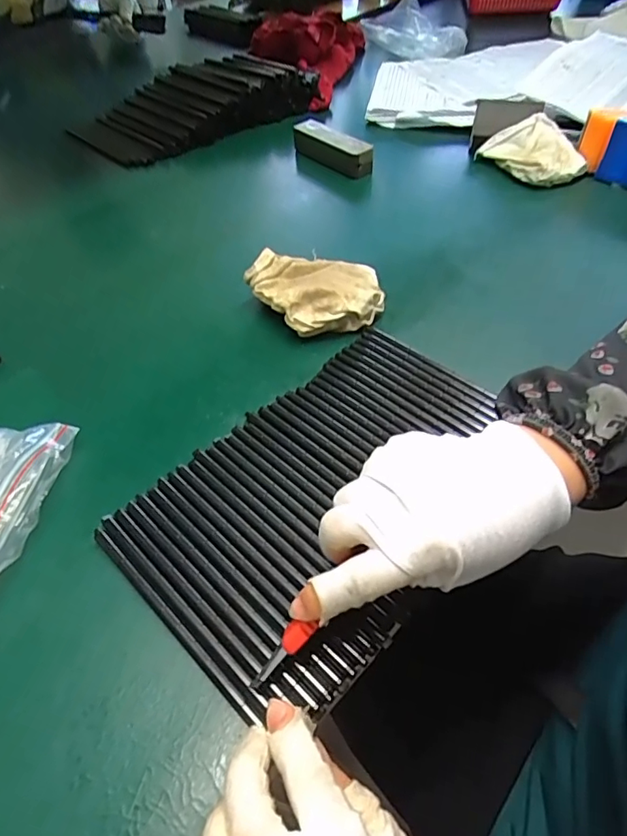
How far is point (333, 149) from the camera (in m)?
0.605
